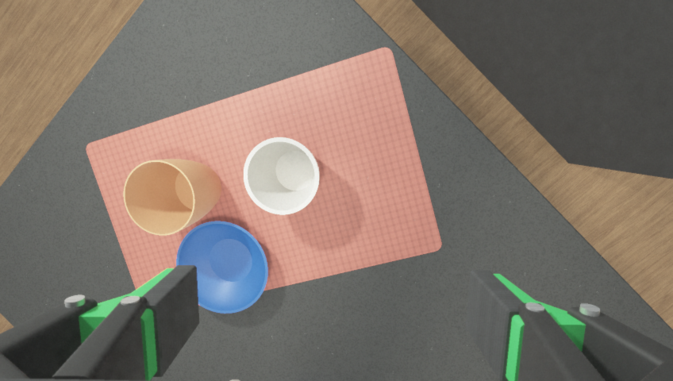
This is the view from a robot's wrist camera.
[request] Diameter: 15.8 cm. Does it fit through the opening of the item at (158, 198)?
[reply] No.
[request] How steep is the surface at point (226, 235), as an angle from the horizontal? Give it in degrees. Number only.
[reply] 37
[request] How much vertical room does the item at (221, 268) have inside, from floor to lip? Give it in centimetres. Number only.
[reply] 3.1
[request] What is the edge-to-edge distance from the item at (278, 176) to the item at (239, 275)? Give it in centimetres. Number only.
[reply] 5.9
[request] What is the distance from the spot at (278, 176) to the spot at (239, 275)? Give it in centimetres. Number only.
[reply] 16.0
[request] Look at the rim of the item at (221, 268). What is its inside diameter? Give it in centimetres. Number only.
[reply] 12.5
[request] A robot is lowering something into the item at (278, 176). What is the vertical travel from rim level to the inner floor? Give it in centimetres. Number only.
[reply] 7.2
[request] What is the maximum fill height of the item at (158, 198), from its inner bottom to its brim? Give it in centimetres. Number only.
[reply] 9.2
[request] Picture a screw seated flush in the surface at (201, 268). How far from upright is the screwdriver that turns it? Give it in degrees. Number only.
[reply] 39
